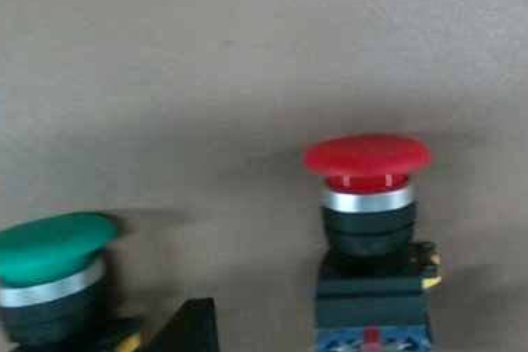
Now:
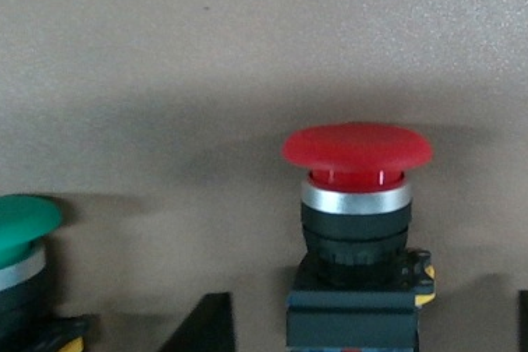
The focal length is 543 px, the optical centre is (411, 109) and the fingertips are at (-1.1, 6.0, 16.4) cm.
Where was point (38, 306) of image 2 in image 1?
[101, 307]
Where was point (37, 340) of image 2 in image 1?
[102, 335]
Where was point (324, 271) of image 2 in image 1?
[344, 262]
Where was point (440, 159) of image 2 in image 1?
[439, 162]
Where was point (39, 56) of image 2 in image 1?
[88, 92]
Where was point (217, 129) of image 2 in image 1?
[244, 146]
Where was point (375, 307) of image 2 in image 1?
[389, 291]
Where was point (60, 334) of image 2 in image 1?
[120, 331]
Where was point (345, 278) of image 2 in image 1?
[362, 267]
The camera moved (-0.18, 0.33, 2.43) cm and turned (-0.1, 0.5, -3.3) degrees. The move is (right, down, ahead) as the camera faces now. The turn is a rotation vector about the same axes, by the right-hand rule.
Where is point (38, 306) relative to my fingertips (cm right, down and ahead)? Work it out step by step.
Match in image 1: (101, 307)
Lens distortion: small
With the camera's turn undone = (101, 307) rotated by (0.1, -0.5, 3.3) degrees = (84, 289)
Parallax in x = 84 - 38 = 46 px
Pixels from centre = 84 - 411 = -327 px
Depth = (focal length * move right - pixels from centre * move ahead) / parallax = (543 * (-0.18) - (-327) * 2.43) / 46 = (-97.74 - (-794.61)) / 46 = 696.87 / 46 = 15.1 cm
Right of the camera: about -10.5 cm
Down from the camera: about 5.6 cm
From the fingertips = (right, down, depth) - fingertips = (-10.5, 5.6, 15.1) - (-1.1, 6.0, 16.4) = (-9.4, -0.4, -1.3) cm
If I closed now, would that point be between the fingertips? no
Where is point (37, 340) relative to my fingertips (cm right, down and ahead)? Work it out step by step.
Match in image 1: (102, 335)
Lens distortion: small
With the camera's turn undone = (102, 335) rotated by (0.1, -0.5, 3.3) degrees = (83, 317)
Parallax in x = 83 - 37 = 46 px
Pixels from centre = 83 - 411 = -328 px
Depth = (focal length * move right - pixels from centre * move ahead) / parallax = (543 * (-0.18) - (-328) * 2.43) / 46 = (-97.74 - (-797.04)) / 46 = 699.3 / 46 = 15.2 cm
Right of the camera = (x - centre x) * depth / focal length = (37 - 411) * 15.2 / 543 = -10.5 cm
Down from the camera = (y - centre y) * depth / focal length = (340 - 109) * 15.2 / 543 = 6.5 cm
From the fingertips = (right, down, depth) - fingertips = (-10.5, 6.5, 15.2) - (-1.1, 6.0, 16.4) = (-9.4, 0.5, -1.2) cm
If I closed now, would that point be between the fingertips? no
